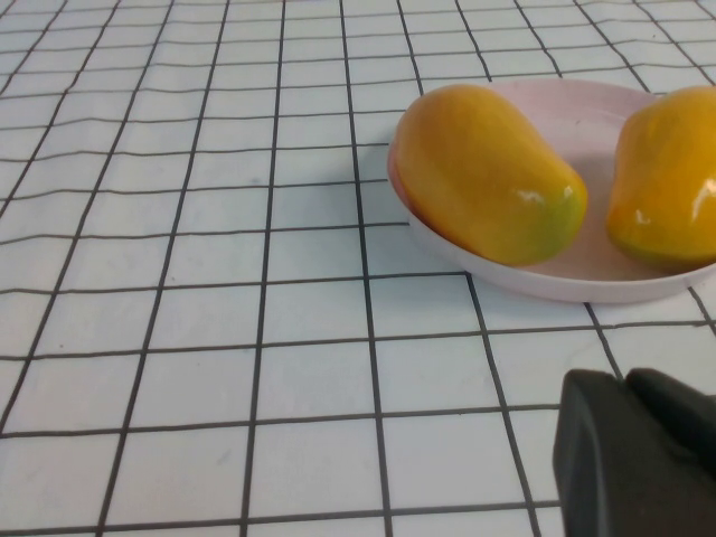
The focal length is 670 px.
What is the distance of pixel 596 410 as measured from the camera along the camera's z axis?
0.096 metres

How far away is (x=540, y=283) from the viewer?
287 millimetres

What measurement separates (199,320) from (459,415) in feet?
0.396

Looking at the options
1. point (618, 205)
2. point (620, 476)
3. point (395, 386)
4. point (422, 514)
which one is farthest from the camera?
point (618, 205)

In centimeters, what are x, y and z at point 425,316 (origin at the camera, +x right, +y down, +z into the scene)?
(3.2, 1.7, 29.5)

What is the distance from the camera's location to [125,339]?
0.292 metres

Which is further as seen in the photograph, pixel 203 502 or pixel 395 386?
pixel 395 386

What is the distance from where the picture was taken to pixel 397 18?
535 millimetres

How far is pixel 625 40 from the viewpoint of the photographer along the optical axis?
0.487m

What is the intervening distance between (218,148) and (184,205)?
58mm

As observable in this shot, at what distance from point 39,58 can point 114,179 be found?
0.620 feet

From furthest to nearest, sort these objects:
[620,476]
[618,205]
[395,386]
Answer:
[618,205], [395,386], [620,476]

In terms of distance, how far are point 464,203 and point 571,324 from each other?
6.9 centimetres

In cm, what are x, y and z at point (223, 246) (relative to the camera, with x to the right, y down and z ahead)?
(-6.5, -1.5, 33.6)

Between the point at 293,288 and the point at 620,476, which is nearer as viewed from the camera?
the point at 620,476

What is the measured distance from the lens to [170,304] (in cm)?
30.7

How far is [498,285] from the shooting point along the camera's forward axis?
0.306 meters

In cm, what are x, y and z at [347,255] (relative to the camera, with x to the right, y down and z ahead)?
(-0.3, -1.1, 32.8)

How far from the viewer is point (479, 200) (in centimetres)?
28.5

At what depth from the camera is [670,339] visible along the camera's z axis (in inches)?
11.05

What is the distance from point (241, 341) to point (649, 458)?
222 mm

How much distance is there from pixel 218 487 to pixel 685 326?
20.0 centimetres

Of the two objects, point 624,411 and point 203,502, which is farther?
point 203,502
